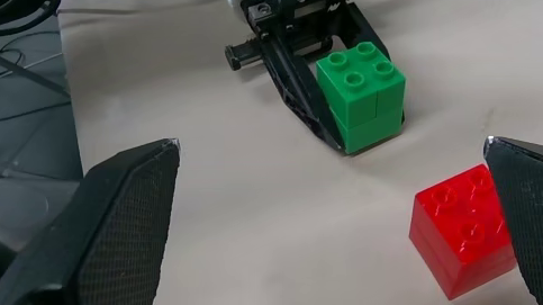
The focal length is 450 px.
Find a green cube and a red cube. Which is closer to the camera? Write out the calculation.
Green cube: at (361, 84), depth ≈ 19.5 cm
Red cube: at (459, 233), depth ≈ 15.4 cm
Depths: 15.4 < 19.5
Closer to the camera: red cube
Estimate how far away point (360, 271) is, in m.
0.182
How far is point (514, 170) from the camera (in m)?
0.091
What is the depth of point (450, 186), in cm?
16.7
